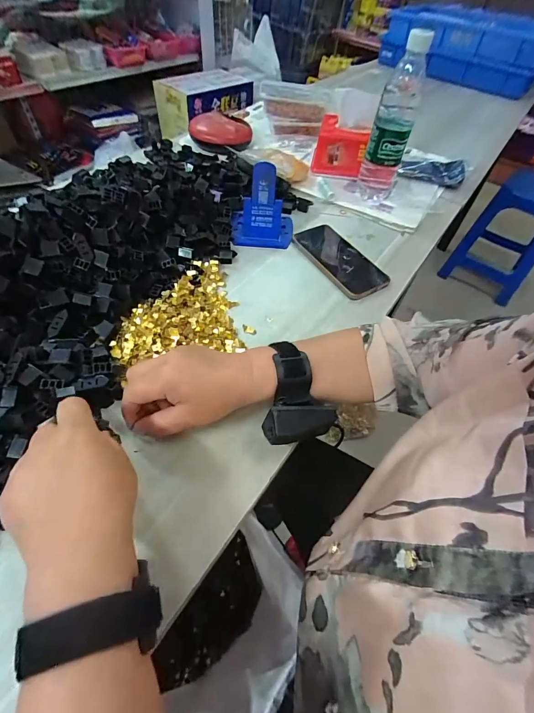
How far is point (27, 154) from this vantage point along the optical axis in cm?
175.7

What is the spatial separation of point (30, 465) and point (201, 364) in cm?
14.4

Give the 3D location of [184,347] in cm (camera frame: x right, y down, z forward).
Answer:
(-8.1, -0.9, 32.5)

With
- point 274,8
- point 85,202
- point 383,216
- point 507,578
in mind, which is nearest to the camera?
point 507,578

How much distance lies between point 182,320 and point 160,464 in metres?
0.162

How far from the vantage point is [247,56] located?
1902 mm

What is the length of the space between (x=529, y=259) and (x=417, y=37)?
1.479 m

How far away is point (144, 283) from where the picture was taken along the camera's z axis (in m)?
0.420

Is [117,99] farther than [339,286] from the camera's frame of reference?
Yes

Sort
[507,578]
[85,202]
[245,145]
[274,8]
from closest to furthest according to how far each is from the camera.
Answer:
[507,578]
[85,202]
[245,145]
[274,8]

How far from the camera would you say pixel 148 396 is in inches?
11.68

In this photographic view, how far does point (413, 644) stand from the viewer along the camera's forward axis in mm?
183

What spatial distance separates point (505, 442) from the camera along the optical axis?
21.9 cm

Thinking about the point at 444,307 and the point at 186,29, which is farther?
the point at 186,29

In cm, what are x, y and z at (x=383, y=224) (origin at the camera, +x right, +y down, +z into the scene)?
(20.3, -23.0, 57.7)

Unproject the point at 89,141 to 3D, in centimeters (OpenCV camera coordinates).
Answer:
(-92.4, -111.9, 172.2)

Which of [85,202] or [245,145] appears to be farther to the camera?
[245,145]

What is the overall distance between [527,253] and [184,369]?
1.838 meters

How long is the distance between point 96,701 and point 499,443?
258mm

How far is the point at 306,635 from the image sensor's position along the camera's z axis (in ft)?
0.887

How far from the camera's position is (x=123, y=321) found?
390 millimetres

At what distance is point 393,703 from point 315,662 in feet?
0.312

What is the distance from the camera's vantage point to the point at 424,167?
655 mm
